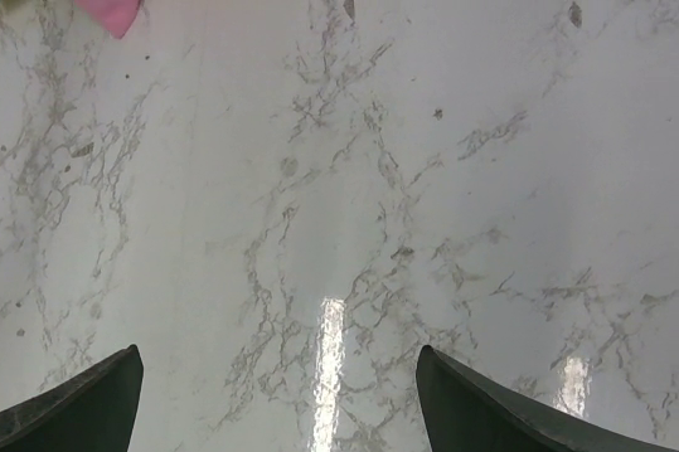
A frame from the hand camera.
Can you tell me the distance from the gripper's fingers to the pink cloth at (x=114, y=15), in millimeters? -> Around 360 mm to the pink cloth at (x=114, y=15).
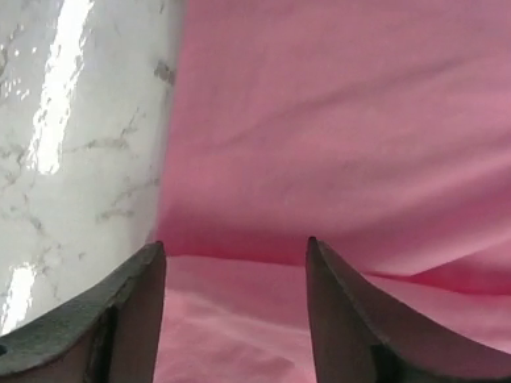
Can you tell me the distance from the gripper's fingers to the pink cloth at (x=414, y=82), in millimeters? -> Around 112 mm to the pink cloth at (x=414, y=82).
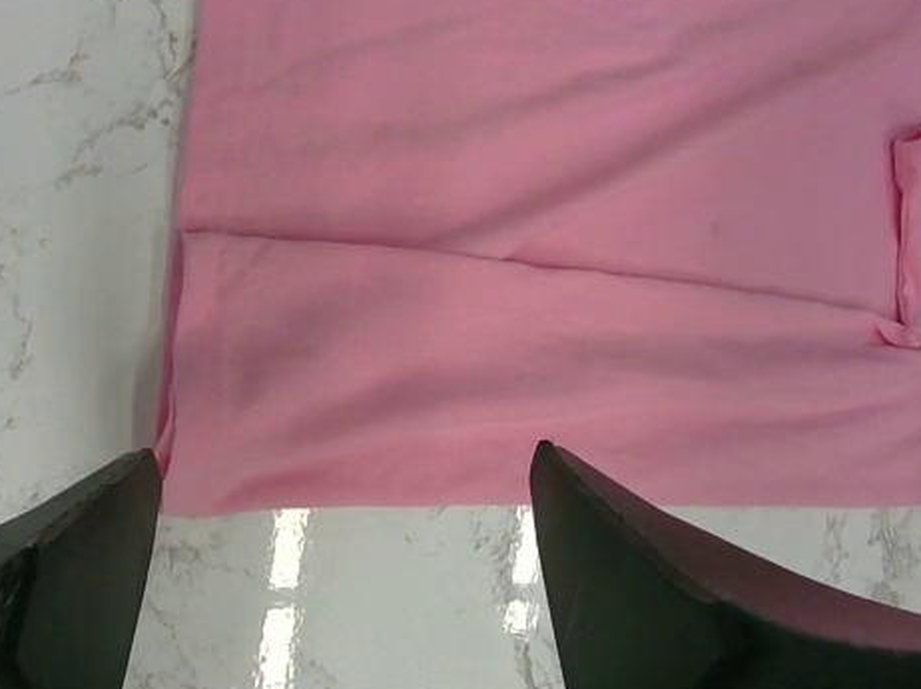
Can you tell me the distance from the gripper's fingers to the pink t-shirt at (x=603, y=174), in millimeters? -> Around 261 mm to the pink t-shirt at (x=603, y=174).
